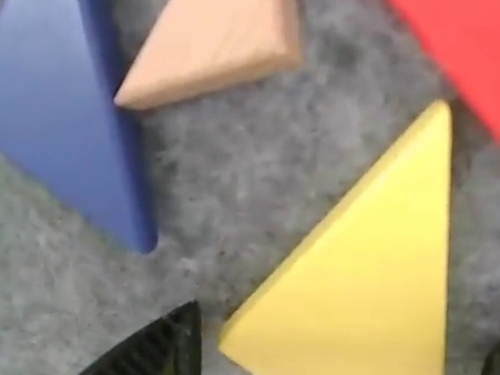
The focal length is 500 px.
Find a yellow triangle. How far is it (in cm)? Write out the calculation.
Pixel: (369, 296)
Edge pixels: (254, 292), (446, 298)
Size in the image = √((446 − 254)² + (298 − 292)²) = 192 px
Physical size ≈ 4.0 cm
Depth = focal length × physical size / size in the image = 500 × 4.0 / 192 = 10.4 cm
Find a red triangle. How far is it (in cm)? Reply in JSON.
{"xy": [492, 52], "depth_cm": 8.6}
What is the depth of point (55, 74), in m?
0.095
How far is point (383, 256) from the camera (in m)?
0.104
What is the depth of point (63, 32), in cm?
9.1
